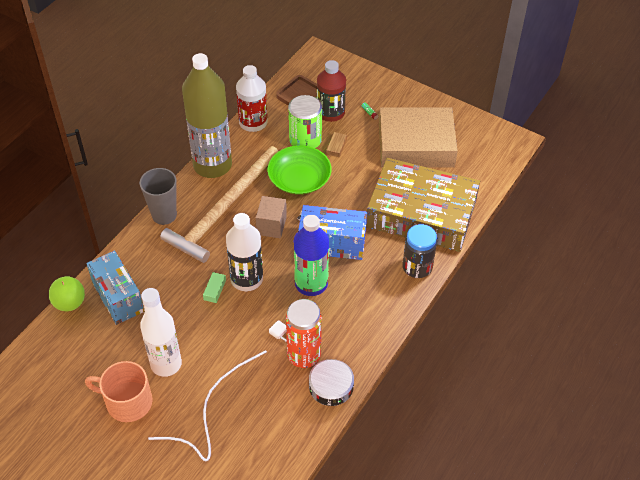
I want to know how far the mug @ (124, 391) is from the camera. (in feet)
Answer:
The camera is 6.0 ft from the mug @ (124, 391).
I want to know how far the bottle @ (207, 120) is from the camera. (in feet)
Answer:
The camera is 6.7 ft from the bottle @ (207, 120).
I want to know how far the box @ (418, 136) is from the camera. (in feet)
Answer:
The camera is 7.1 ft from the box @ (418, 136).
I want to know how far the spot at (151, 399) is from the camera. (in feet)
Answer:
The camera is 6.0 ft from the spot at (151, 399).
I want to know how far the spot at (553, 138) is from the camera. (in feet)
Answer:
The camera is 11.2 ft from the spot at (553, 138).
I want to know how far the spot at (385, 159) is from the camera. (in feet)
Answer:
The camera is 7.1 ft from the spot at (385, 159).
